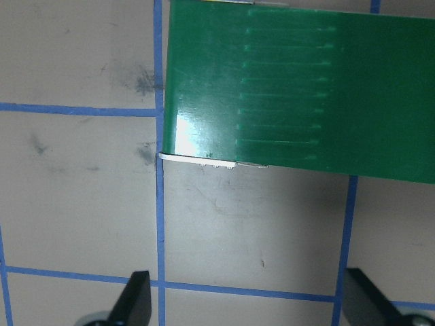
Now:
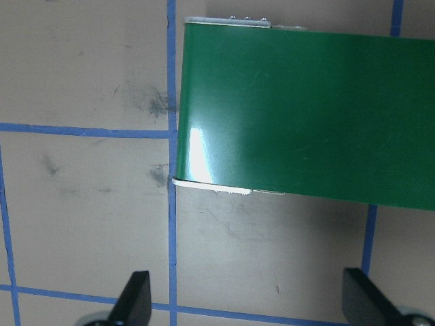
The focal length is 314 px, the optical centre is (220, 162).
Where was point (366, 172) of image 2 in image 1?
[344, 145]
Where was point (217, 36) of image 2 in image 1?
[201, 11]
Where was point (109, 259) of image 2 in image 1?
[97, 237]
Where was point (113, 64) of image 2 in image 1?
[100, 43]
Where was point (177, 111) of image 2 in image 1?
[163, 89]
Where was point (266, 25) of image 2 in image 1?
[249, 1]
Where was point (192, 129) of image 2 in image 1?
[179, 103]
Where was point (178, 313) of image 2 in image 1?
[166, 289]
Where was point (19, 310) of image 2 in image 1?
[8, 290]
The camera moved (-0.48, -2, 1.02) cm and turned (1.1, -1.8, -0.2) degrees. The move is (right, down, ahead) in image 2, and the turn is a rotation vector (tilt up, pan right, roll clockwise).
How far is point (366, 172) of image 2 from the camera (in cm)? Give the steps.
Same point in image 1: (344, 145)
Lens distortion: small
Corrected for the turn = (344, 145) rotated by (-1.1, 1.8, 0.2) degrees = (355, 151)
Parallax in y = 151 - 172 = -21 px
Pixels from centre = 151 - 162 = -11 px
Depth = (focal length * move down - pixels from centre * move ahead) / parallax = (314 * (-2) - (-11) * 1.02) / (-21) = (-628 - (-11.22)) / (-21) = -616.78 / (-21) = 29.4 cm
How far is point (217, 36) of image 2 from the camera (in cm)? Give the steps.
Same point in image 1: (201, 11)
Lens distortion: small
Corrected for the turn = (201, 11) rotated by (-1.1, 1.8, 0.2) degrees = (212, 19)
Parallax in y = 19 - 36 = -17 px
Pixels from centre = 19 - 162 = -143 px
Depth = (focal length * move down - pixels from centre * move ahead) / parallax = (314 * (-2) - (-143) * 1.02) / (-17) = (-628 - (-145.86)) / (-17) = -482.14 / (-17) = 28.4 cm
